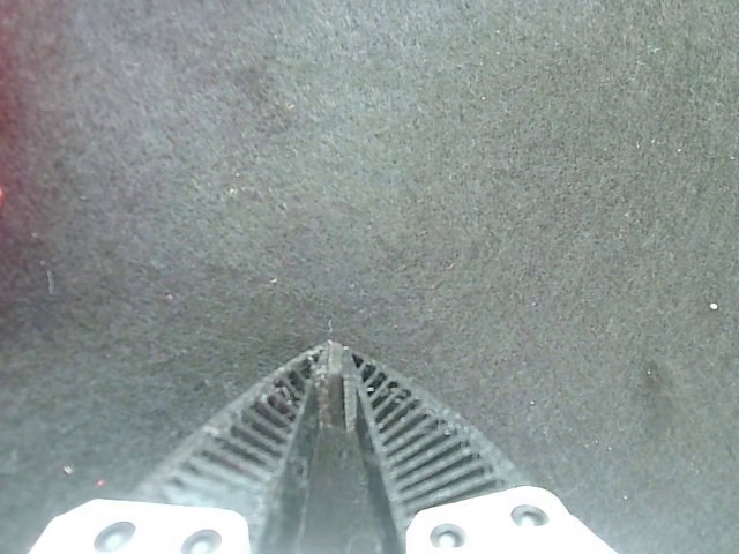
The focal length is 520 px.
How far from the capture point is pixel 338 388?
0.389 feet

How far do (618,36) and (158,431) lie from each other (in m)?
0.174

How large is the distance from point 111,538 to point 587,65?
168mm

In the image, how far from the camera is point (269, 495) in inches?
3.20

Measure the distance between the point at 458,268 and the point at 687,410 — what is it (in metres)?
0.081

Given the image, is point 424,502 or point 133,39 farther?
point 133,39

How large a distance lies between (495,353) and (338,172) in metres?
0.065

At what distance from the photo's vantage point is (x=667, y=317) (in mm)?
157

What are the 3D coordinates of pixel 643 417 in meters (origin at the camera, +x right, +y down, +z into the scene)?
(0.080, 0.043, 0.151)

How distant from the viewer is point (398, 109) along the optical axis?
147mm

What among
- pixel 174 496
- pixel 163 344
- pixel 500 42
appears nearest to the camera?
pixel 174 496

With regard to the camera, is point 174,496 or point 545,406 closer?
point 174,496

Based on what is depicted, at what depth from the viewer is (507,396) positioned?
0.143 m

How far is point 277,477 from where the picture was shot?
85 mm

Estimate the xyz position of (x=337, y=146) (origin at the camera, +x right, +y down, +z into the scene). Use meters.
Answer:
(-0.007, -0.033, 0.142)

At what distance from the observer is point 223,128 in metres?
0.136

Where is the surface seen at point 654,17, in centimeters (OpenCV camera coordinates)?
(9.3, -8.0, 16.7)

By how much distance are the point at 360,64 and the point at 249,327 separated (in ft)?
0.256

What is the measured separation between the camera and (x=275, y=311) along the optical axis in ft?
0.435

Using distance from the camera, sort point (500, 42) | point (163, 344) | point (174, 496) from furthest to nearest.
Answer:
point (500, 42) > point (163, 344) > point (174, 496)

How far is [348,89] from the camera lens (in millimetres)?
144

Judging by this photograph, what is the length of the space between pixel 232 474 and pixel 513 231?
0.101m
